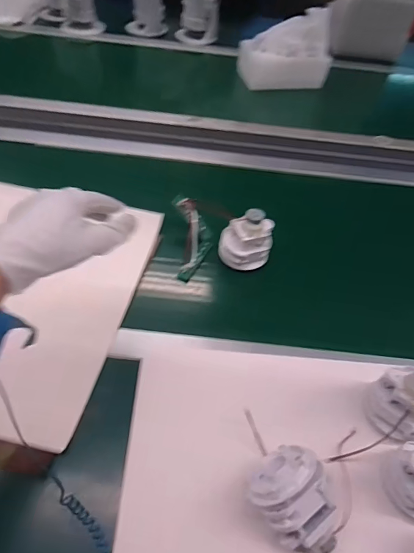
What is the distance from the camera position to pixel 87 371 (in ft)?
1.357

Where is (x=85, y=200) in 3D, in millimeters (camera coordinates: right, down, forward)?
(-102, -63, 309)

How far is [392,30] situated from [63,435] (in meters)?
1.385

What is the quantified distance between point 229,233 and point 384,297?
538 millimetres

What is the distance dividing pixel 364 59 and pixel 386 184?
0.602 m

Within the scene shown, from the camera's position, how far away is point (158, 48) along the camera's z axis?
1259 millimetres

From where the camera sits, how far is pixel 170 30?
48.11 inches

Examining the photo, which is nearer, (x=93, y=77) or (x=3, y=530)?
(x=3, y=530)

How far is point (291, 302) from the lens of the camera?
1.052 m

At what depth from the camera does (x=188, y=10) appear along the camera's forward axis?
115.0 centimetres

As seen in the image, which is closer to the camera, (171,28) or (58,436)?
(58,436)

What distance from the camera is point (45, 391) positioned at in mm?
377

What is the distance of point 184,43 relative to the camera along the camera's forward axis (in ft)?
3.978

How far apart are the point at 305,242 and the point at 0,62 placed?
1.256 meters

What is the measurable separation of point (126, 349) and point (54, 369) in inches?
3.56

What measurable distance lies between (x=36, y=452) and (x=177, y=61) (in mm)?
1302

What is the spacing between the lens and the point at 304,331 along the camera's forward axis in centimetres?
101.6

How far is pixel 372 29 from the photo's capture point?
116.5 centimetres

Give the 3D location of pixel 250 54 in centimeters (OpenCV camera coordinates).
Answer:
(11.1, -57.0, 98.9)

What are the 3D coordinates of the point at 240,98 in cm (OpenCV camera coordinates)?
(9.6, -51.0, 109.5)

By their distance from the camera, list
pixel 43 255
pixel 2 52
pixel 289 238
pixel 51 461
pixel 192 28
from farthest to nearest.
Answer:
pixel 2 52, pixel 192 28, pixel 289 238, pixel 51 461, pixel 43 255

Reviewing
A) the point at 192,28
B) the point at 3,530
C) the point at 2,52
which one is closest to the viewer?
the point at 3,530

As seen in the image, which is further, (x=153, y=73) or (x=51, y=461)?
(x=153, y=73)
